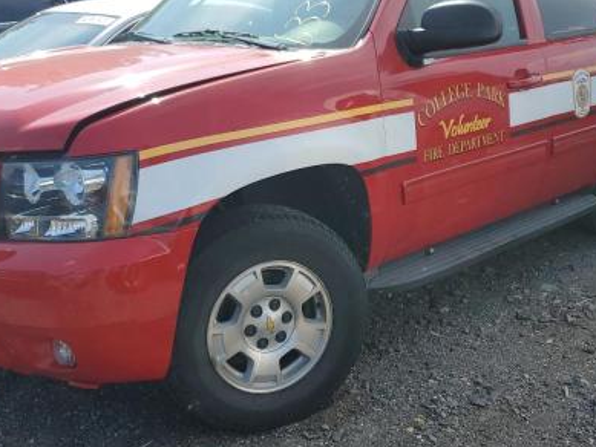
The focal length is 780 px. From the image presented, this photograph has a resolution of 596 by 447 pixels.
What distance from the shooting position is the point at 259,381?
2.91 meters

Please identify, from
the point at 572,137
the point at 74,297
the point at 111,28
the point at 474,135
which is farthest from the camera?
the point at 111,28

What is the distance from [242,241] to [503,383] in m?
1.39

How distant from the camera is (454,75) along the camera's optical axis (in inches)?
134

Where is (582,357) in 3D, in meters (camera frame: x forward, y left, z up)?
(3.58, -1.27, -0.59)

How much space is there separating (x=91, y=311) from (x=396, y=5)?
5.85 feet

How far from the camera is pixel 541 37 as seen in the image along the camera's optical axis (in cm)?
394

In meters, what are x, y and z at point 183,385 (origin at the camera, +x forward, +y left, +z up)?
(2.71, 0.39, -0.55)

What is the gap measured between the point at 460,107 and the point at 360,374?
1242 mm

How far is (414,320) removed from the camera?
3966 millimetres

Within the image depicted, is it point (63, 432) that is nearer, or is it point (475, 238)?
point (63, 432)

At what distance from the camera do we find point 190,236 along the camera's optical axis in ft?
8.35

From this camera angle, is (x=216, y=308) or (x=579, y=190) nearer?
(x=216, y=308)

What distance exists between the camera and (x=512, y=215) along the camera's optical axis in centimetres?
404

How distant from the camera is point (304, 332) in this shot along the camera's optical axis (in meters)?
2.95

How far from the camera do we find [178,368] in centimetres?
268

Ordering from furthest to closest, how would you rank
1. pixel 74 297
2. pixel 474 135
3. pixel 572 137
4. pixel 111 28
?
pixel 111 28 → pixel 572 137 → pixel 474 135 → pixel 74 297

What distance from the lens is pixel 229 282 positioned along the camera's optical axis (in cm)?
268

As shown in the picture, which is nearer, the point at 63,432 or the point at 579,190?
the point at 63,432

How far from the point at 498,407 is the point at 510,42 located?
173 centimetres

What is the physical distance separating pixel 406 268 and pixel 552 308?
1.10m

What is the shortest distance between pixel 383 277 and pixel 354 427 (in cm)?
63

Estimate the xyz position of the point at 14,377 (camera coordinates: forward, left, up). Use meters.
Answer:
(3.41, 1.23, -0.67)
